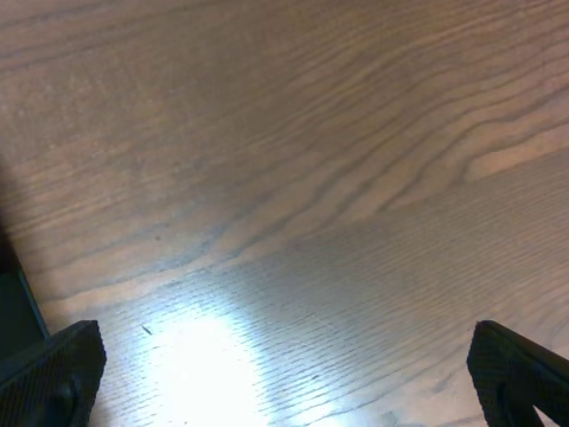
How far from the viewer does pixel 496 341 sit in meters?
0.085

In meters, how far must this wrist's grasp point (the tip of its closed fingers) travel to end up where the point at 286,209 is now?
0.222

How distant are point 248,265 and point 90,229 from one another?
0.128 meters

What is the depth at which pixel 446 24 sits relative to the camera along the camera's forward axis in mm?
302

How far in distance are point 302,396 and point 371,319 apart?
3.63 inches

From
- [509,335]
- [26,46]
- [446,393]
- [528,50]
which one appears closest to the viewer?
[509,335]

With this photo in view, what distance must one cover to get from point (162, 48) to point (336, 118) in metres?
0.142

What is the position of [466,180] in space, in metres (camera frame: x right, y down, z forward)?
(0.153, -0.027, 0.323)

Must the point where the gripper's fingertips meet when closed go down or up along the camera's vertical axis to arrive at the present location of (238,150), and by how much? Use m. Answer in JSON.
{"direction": "up", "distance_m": 0.084}

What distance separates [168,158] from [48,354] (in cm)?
23.7

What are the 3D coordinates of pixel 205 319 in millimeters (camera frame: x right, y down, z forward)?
(-66, 89, 322)

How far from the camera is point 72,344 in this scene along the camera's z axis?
84 mm

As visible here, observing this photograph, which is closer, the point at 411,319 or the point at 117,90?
the point at 117,90

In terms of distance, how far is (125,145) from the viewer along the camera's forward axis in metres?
0.295

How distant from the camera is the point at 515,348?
7.8cm

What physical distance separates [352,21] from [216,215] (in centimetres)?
18.5

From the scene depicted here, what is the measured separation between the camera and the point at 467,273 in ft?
1.105

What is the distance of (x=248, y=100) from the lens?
29.8 centimetres

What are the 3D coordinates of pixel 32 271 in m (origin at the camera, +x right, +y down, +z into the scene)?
(-0.200, 0.046, 0.303)

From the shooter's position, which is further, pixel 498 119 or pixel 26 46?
pixel 498 119

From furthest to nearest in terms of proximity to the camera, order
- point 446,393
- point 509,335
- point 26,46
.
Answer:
point 446,393
point 26,46
point 509,335

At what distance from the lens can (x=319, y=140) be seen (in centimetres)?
30.7

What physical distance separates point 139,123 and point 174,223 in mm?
81

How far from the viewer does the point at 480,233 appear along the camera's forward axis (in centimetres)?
33.2

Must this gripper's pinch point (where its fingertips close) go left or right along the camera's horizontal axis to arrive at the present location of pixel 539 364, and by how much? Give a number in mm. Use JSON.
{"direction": "right", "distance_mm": 48}

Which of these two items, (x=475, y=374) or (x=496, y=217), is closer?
(x=475, y=374)

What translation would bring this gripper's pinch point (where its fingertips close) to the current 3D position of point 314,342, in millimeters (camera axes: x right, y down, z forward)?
(27, 77, 239)
